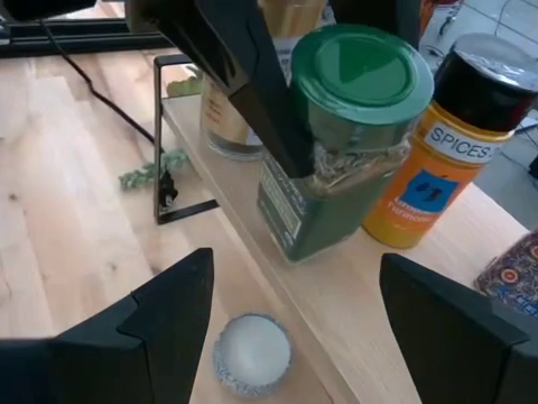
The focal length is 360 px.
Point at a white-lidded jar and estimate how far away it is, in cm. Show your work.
Position in the image: (253, 350)
Opposite edges: (222, 332), (282, 376)
Size in the image = √((282 - 222)² + (376 - 332)²) = 74 px
Real size ≈ 5.6 cm
Depth = focal length · real size / size in the image = 360 · 5.6 / 74 = 27.2 cm
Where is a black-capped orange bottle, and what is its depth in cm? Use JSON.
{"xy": [455, 146], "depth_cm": 16.8}
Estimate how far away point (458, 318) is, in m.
0.07
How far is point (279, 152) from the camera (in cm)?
12.2
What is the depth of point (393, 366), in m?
0.17
